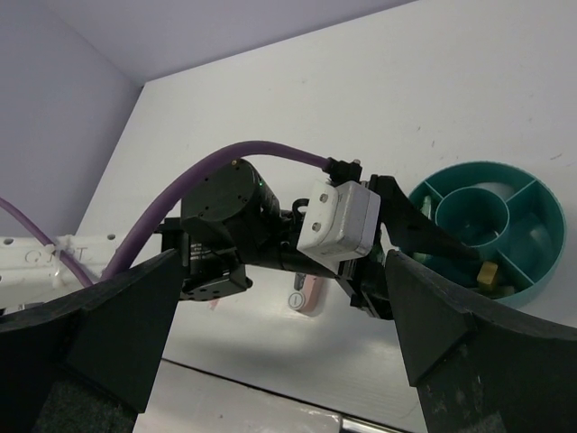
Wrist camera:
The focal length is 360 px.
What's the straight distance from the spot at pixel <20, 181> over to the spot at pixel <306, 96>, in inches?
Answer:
27.2 inches
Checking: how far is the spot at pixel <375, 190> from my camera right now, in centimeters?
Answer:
27.4 centimeters
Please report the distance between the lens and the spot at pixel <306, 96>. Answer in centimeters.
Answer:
68.4 centimeters
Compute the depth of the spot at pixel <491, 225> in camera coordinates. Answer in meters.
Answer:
0.369 meters
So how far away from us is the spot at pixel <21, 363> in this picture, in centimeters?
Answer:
6.3 centimeters
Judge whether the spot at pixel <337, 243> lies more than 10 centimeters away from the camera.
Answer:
yes
